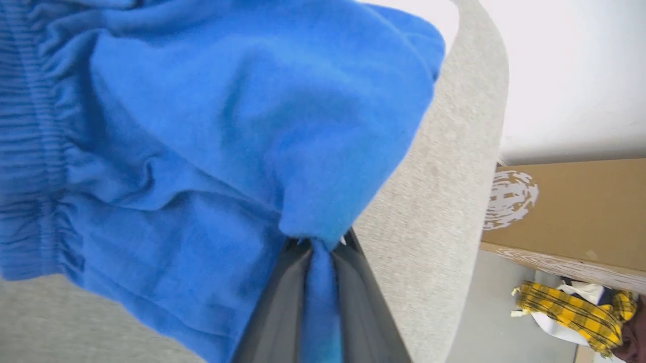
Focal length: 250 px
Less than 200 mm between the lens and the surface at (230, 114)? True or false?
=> true
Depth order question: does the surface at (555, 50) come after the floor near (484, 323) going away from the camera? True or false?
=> false
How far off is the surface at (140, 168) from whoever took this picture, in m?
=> ~0.108 m
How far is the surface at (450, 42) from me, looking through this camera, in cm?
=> ~23.3 cm
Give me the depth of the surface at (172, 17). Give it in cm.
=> ~10.7 cm
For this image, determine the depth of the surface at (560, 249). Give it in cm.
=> ~55.5 cm
